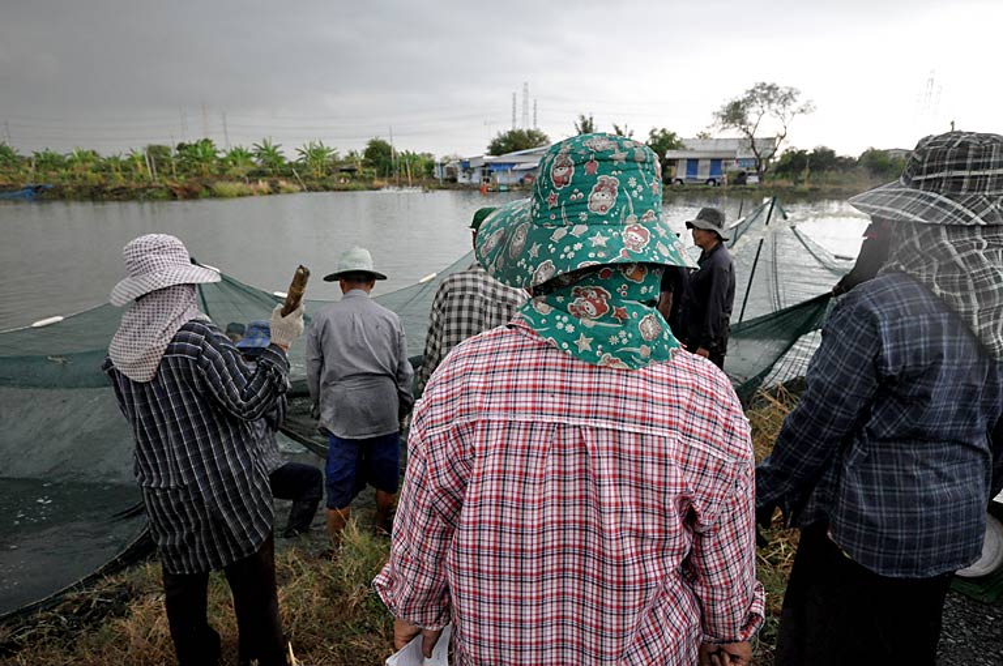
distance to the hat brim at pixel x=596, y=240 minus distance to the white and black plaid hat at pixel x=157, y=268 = -0.7 m.
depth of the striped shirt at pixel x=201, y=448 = 2.0 m.
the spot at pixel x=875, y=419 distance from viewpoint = 1.6 m.
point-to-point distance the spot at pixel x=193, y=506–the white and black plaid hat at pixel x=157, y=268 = 0.7 m.
